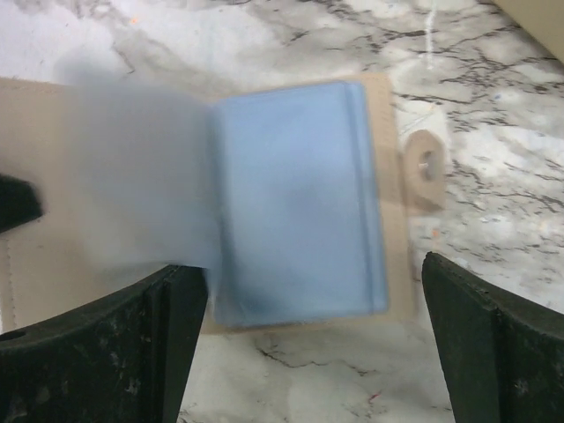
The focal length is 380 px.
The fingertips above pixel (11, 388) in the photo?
Yes.
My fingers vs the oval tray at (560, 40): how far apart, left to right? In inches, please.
From here, 3.5 in to the right.
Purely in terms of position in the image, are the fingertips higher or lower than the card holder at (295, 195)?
The fingertips are lower in the image.
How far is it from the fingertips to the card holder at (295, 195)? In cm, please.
Distance is 2.9 cm.
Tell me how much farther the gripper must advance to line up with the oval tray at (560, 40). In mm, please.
The oval tray at (560, 40): 51 mm.
